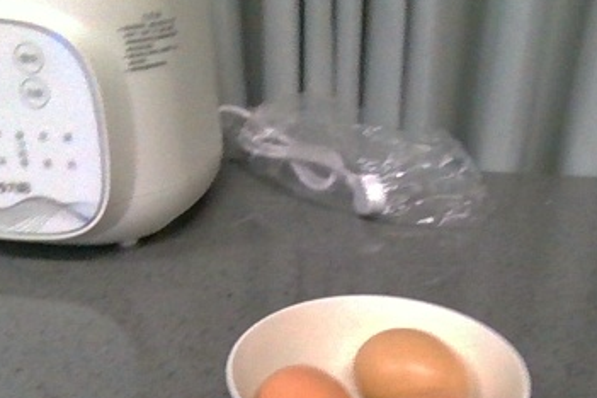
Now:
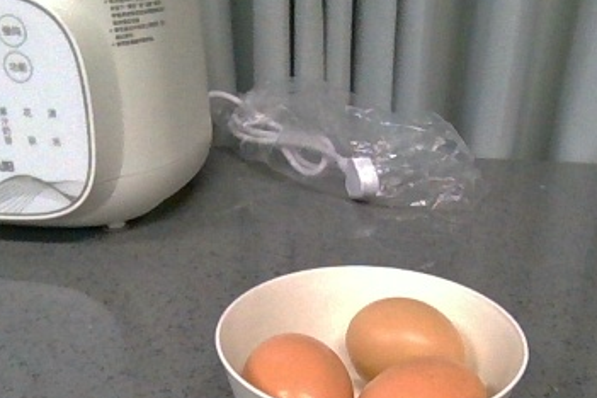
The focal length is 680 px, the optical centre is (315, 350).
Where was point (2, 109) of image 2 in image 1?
[19, 134]
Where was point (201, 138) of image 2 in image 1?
[212, 156]
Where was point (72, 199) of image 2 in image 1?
[86, 220]
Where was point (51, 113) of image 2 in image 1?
[67, 137]
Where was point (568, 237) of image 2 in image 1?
[573, 255]
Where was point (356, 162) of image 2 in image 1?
[364, 180]
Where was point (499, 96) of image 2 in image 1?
[506, 109]
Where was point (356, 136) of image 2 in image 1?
[364, 154]
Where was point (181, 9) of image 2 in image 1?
[193, 32]
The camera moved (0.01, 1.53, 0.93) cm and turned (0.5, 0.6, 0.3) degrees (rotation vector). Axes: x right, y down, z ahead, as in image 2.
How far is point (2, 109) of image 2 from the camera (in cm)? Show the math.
In image 1: (19, 134)
Lens distortion: small
Without the rotation = (19, 134) rotated by (-0.5, -0.6, -0.3) degrees = (10, 141)
Shift in y = 141 - 109 = 32 px
Pixels from centre = 141 - 350 = -209 px
Depth = (focal length * move down - pixels from centre * move ahead) / shift = (680 * 1.53 - (-209) * 0.93) / 32 = (1040.4 - (-194.37)) / 32 = 1234.77 / 32 = 38.6 cm
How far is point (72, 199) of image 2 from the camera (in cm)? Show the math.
In image 1: (86, 220)
Lens distortion: small
Without the rotation = (86, 220) rotated by (-0.5, -0.6, -0.3) degrees = (78, 227)
Shift in y = 227 - 199 = 28 px
Pixels from centre = 227 - 350 = -123 px
Depth = (focal length * move down - pixels from centre * move ahead) / shift = (680 * 1.53 - (-123) * 0.93) / 28 = (1040.4 - (-114.39)) / 28 = 1154.79 / 28 = 41.2 cm
